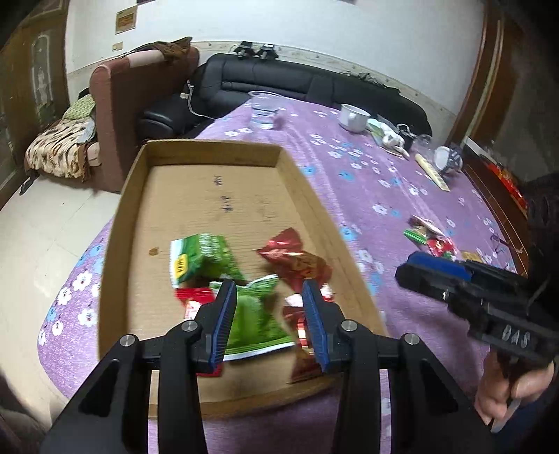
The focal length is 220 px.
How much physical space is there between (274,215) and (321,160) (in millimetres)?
173

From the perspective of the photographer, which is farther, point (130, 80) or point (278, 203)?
point (130, 80)

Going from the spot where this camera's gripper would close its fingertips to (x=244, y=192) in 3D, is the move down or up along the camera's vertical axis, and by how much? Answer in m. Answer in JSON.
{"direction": "up", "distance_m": 0.079}

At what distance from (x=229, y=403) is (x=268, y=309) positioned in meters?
0.08

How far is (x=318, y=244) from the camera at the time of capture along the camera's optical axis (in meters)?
0.22

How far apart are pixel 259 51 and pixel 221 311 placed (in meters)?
1.68

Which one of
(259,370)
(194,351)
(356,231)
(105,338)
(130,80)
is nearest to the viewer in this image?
(194,351)

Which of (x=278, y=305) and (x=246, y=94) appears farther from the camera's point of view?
(x=246, y=94)

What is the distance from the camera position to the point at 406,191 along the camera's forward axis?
0.35m

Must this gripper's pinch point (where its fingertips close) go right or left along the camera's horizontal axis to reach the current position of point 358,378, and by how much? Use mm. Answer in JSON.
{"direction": "right", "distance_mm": 27}

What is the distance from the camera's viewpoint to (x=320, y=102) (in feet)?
4.01

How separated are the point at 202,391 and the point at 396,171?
0.47 meters

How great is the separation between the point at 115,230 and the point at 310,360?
17.7cm

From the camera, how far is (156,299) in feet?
0.48

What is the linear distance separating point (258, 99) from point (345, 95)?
1158 millimetres

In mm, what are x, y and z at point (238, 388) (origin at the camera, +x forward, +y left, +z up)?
(117, 22, -109)

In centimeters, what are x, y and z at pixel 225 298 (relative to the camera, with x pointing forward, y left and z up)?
(9.7, 2.1, -3.3)

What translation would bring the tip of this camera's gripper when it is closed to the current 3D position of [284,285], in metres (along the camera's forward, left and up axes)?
(0.048, -0.013, -0.012)

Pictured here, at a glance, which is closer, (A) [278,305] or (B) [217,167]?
(A) [278,305]

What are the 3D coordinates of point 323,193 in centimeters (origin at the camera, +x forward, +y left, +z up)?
(28.8, -7.4, 5.0)

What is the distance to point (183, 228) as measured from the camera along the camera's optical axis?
0.20 m

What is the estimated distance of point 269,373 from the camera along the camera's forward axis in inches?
5.05

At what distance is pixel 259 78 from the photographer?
117.8 centimetres

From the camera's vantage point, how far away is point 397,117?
3.930ft

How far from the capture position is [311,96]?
3.981ft

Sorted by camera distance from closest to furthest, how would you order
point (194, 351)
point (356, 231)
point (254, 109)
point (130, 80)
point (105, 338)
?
point (194, 351) < point (105, 338) < point (356, 231) < point (254, 109) < point (130, 80)

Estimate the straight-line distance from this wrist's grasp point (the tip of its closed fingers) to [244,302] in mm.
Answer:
22
